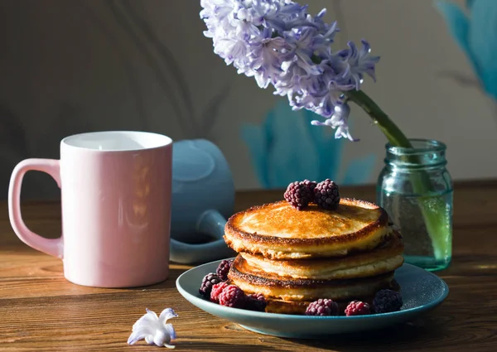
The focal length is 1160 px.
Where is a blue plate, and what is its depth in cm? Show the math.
Pixel: (316, 328)
Edges: (191, 303), (442, 301)
Span in pixels = √((442 − 191)² + (303 − 301)²) = 251 px
True span ≈ 16.1 cm
Distance from the camera = focal length × true span / span in pixels = 1160 × 16.1 / 251 = 74.4 cm
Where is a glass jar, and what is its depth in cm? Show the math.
Pixel: (419, 200)
Edges: (411, 139), (432, 270)
Span in pixels = √((432 − 411)² + (270 − 139)²) = 133 px
True span ≈ 10.7 cm
Distance from the camera = focal length × true span / span in pixels = 1160 × 10.7 / 133 = 93.3 cm
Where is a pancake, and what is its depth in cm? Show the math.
Pixel: (307, 229)
Edges: (224, 233), (390, 228)
Span in pixels = √((390 − 224)² + (233 − 228)²) = 166 px
True span ≈ 11.2 cm
Distance from the camera = focal length × true span / span in pixels = 1160 × 11.2 / 166 = 78.3 cm
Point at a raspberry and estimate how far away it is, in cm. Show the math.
Pixel: (322, 308)
Edges: (306, 310), (337, 306)
Span in pixels = √((337 − 306)² + (310 − 306)²) = 31 px
True span ≈ 2.0 cm
Distance from the camera = focal length × true span / span in pixels = 1160 × 2.0 / 31 = 74.8 cm
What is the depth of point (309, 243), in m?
0.759
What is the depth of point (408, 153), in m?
0.927
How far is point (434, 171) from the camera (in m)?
0.940
